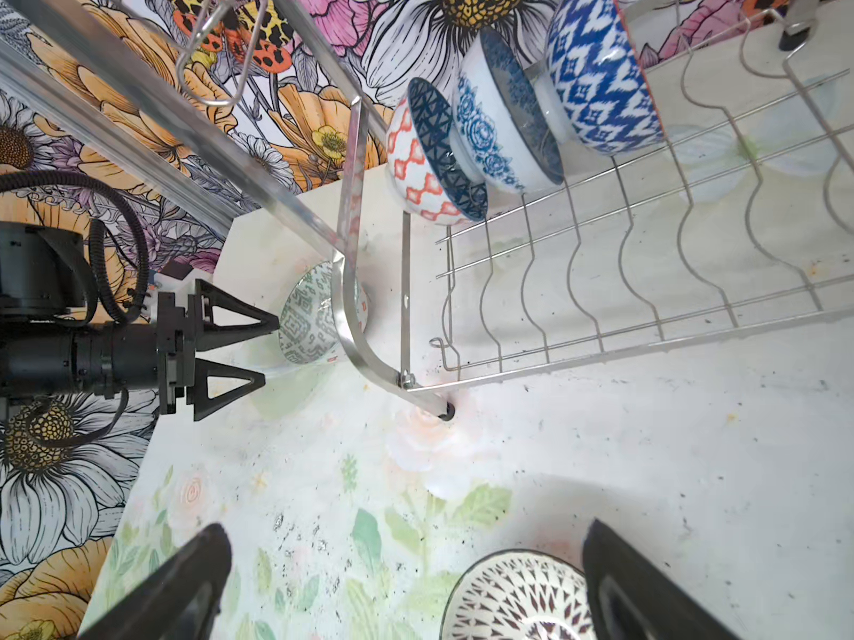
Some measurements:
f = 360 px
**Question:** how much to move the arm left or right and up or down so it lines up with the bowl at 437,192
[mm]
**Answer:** Approximately 28 millimetres to the right and 59 millimetres up.

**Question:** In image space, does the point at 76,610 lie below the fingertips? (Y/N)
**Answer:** Y.

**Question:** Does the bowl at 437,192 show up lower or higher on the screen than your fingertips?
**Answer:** In the image, the bowl at 437,192 appears higher than the fingertips.

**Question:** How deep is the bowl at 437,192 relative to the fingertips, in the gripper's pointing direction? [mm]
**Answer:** Approximately 223 millimetres.

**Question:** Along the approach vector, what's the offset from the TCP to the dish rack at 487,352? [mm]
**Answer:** I'd say 226 millimetres.

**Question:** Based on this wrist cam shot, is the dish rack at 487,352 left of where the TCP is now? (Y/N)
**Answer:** N

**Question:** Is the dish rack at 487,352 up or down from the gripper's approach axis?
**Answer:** In the gripper's frame, pointing straight at the dish rack at 487,352 requires the gripper to move down.

